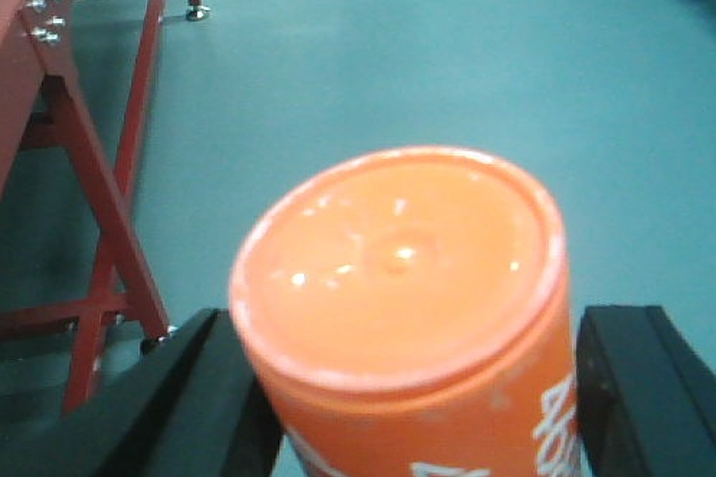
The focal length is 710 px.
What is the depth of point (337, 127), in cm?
188.1
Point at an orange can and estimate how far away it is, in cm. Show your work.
Position in the image: (409, 313)
Opposite edges: (247, 352), (573, 332)
Size in the image = sqrt((573 - 247)^2 + (352 - 332)^2) = 327 px
Physical size: about 4.4 cm
Depth = focal length * physical size / size in the image = 710 * 4.4 / 327 = 9.6 cm
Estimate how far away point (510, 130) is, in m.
1.866
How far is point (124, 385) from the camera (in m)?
0.092
